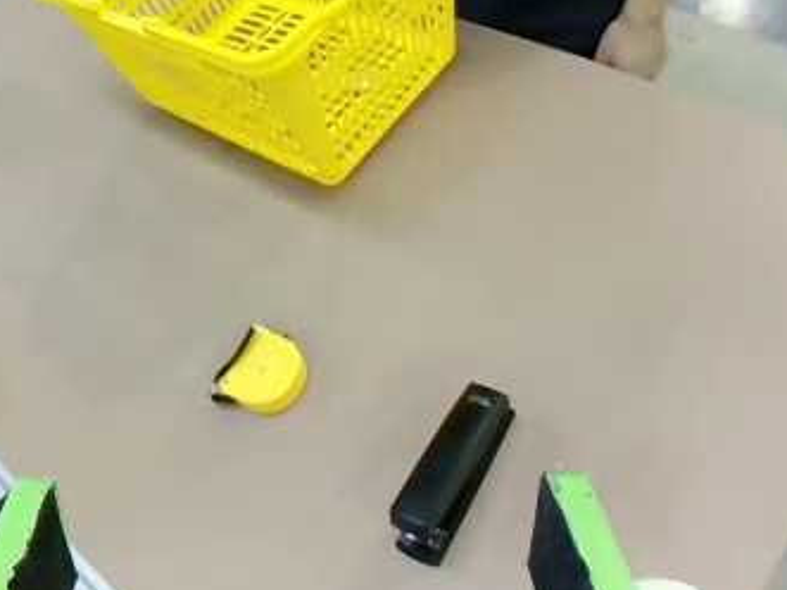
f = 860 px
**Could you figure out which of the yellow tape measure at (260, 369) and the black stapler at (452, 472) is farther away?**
the yellow tape measure

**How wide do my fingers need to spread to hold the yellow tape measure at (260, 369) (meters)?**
0.063 meters

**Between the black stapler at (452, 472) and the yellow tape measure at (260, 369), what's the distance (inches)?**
6.8 inches

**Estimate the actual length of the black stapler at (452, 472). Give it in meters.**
0.120 meters

